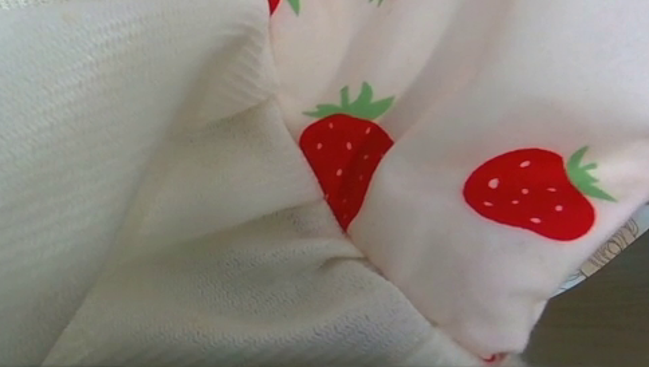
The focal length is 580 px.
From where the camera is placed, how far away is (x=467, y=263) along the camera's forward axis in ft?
0.273

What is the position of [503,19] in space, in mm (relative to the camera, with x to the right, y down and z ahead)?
(24, -22, 82)

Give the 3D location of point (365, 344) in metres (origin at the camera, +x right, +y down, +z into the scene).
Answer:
(0.005, 0.022, 0.078)

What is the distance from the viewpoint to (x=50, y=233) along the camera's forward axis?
2.04 inches

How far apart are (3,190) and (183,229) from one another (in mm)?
25

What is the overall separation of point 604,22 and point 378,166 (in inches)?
1.35

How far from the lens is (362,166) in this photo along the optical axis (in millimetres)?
86

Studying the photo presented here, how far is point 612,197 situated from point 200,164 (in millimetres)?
56

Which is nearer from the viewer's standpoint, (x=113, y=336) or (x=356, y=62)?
(x=113, y=336)

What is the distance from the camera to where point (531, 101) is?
0.081 m

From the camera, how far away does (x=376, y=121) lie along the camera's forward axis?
85mm

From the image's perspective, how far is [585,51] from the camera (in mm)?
81

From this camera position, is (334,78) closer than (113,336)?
No

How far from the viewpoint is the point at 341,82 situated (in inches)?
3.36

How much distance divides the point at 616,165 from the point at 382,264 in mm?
34

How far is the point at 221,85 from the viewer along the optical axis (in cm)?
7.0

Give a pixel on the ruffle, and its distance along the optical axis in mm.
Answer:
(73, 208), 53 mm
